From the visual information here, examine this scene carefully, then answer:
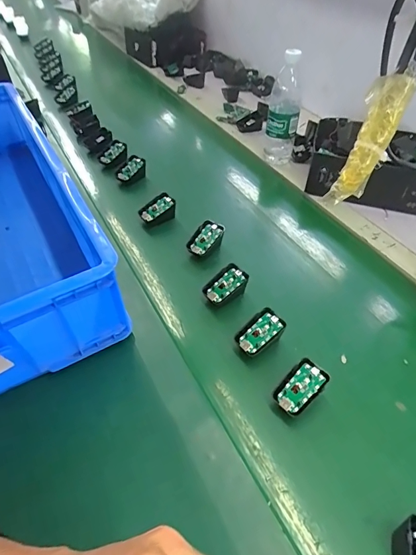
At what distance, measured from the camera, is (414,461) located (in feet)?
1.462

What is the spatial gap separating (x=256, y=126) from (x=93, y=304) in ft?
2.552

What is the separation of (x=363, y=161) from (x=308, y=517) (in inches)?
14.45

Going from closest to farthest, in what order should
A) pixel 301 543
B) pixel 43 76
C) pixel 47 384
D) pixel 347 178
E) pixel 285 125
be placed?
pixel 347 178 → pixel 301 543 → pixel 47 384 → pixel 285 125 → pixel 43 76

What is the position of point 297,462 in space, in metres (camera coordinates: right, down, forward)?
(0.104, 0.215, 0.448)

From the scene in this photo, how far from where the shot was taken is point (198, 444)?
445mm

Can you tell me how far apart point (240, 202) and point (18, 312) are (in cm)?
54.0

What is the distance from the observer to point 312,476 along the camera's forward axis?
440 mm

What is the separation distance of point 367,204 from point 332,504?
57.0 cm

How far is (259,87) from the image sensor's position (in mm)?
1235

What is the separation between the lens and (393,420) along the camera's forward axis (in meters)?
0.476

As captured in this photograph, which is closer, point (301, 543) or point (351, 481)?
point (301, 543)

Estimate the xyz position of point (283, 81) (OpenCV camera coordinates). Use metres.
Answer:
(0.158, -0.414, 0.812)

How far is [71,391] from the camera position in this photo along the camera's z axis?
1.609ft

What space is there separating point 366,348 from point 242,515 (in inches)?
11.94

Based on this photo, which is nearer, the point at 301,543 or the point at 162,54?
the point at 301,543

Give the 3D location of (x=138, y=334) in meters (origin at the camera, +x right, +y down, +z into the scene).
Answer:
(-0.103, 0.084, 0.566)

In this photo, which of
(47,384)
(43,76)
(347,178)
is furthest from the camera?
(43,76)

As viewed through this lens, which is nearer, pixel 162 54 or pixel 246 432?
pixel 246 432

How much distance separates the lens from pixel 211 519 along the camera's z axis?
16.17 inches

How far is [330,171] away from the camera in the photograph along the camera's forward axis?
77.8 cm

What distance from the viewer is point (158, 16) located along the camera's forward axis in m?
1.465

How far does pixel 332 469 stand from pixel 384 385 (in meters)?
0.133
